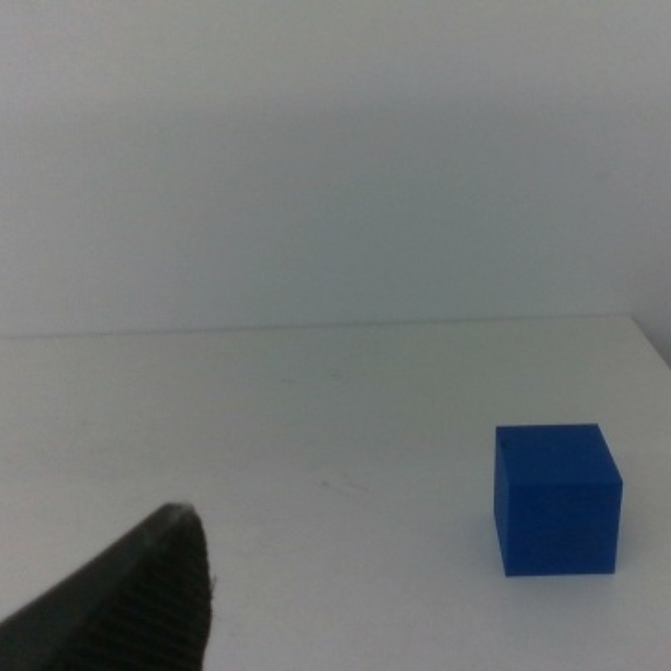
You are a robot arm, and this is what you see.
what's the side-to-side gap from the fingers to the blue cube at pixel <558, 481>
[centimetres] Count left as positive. -5.4
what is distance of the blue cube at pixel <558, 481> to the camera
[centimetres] 36.2
